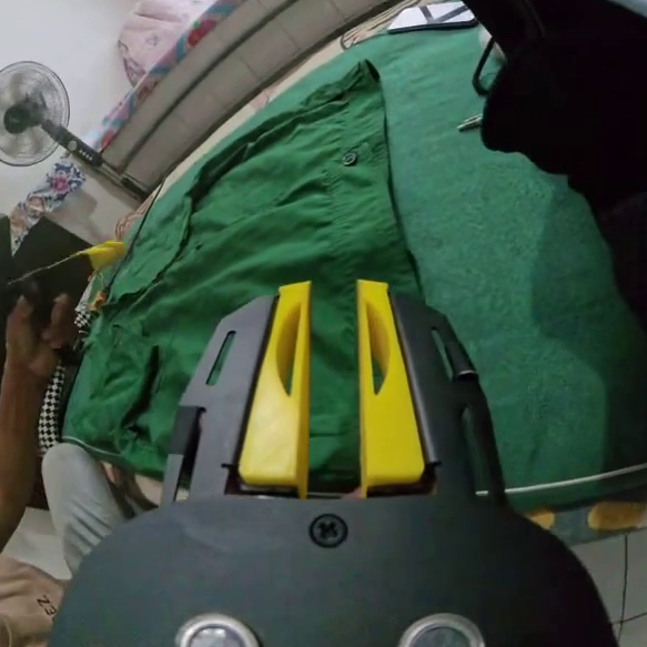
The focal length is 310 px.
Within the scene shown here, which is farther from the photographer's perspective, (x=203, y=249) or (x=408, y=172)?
(x=203, y=249)

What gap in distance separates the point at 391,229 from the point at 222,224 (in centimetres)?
34.7

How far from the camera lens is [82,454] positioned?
588mm

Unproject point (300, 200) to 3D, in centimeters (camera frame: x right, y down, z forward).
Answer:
(-3.1, -15.9, 38.0)

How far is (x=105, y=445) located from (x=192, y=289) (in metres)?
0.346

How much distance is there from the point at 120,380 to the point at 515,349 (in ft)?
2.109

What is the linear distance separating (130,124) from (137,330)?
59.86 inches

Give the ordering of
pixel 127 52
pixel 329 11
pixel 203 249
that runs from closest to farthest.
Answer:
pixel 203 249 → pixel 329 11 → pixel 127 52

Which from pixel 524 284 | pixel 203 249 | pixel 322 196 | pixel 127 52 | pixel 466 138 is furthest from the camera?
pixel 127 52

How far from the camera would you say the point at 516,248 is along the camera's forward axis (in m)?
0.210

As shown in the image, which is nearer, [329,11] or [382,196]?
[382,196]

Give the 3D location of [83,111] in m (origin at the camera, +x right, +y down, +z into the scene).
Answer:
(-1.833, -1.514, 1.560)

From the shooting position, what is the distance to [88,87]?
5.032 ft

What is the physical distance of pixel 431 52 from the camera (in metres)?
0.371

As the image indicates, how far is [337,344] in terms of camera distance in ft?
0.894

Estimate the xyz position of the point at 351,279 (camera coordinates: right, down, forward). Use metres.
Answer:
(0.026, -0.041, 0.287)

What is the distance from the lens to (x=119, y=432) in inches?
16.87

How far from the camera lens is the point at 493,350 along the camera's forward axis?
0.200 metres

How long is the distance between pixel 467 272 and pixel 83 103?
2.820 m

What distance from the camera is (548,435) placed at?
156 mm

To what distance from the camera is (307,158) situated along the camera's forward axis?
0.411m

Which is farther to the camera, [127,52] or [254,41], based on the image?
[127,52]

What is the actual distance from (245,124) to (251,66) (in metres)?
0.841
